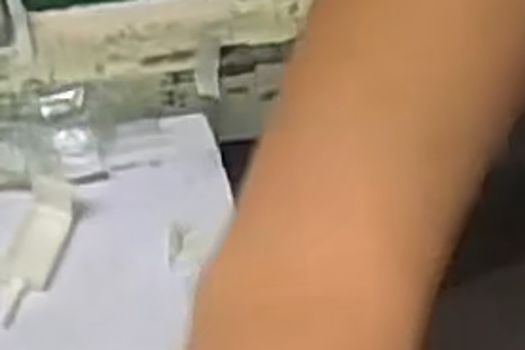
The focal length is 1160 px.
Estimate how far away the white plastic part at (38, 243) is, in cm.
41.9
